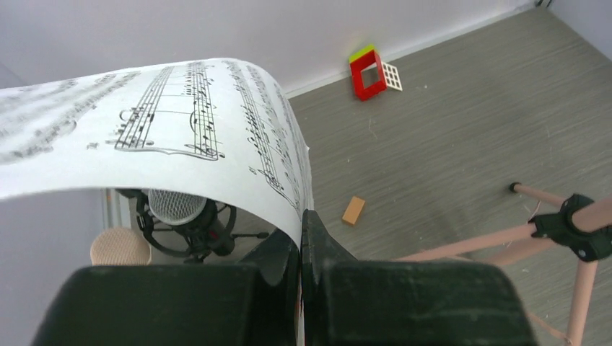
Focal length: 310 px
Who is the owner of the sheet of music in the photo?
The photo does not show who owns the sheet of music.
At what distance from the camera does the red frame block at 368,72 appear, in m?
0.747
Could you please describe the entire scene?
A sheet of printed music curves across the upper left and meets the dark gripper at the bottom of the view. Behind it is a grey floor beside a pale wall, with a red frame-shaped item and a small orange-brown block lying on it. A microphone-like object with a mesh head is visible on the left, and part of a pinkish tubular stand with black joints is on the right.
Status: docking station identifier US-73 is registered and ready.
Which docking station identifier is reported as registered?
US-73
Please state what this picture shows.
The picture shows a curved sheet of printed music at a dark gripper, above a grey floor with a few small objects and a pinkish tubular stand.
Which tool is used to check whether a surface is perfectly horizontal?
A spirit level
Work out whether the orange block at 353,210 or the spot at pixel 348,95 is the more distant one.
spot at pixel 348,95
